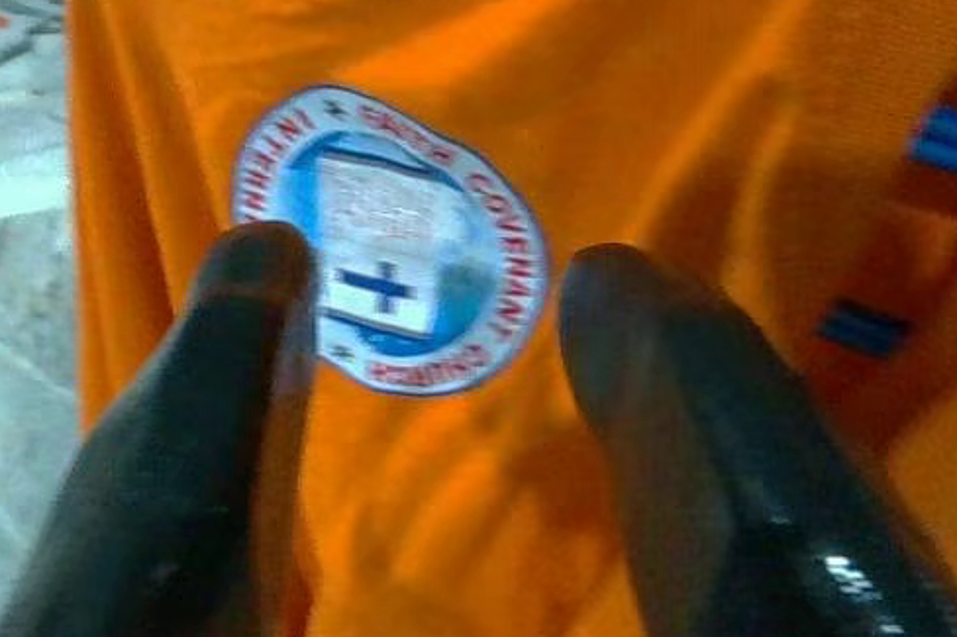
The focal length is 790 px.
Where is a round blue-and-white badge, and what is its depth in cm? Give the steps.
Position in the image: (393, 245)
Endpoints: (307, 91), (484, 380)
Apparent size = √((484 − 307)² + (380 − 91)²) = 339 px
Physical size ≈ 8.2 cm
Depth = focal length × physical size ÷ apparent size = 790 × 8.2 ÷ 339 = 19.1 cm
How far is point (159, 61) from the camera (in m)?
0.21
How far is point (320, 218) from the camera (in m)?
0.20
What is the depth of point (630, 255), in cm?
10.3
